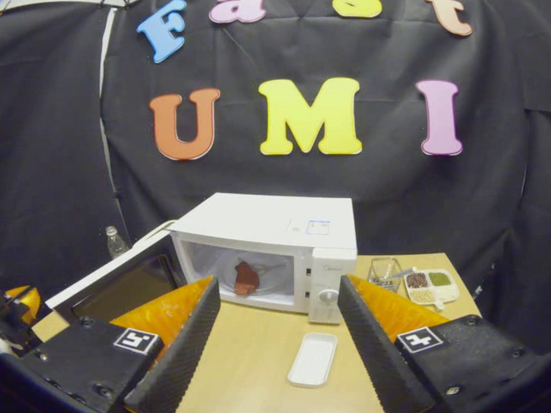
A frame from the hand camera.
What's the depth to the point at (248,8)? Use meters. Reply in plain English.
Close to 0.634 metres.
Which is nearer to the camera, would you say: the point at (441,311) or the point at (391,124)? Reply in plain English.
the point at (441,311)
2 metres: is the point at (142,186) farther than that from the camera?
No.
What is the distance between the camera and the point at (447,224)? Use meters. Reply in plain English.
0.800 metres from the camera.
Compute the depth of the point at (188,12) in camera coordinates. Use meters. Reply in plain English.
Approximately 0.657 metres.
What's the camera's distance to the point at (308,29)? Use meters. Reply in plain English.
Roughly 0.659 metres.
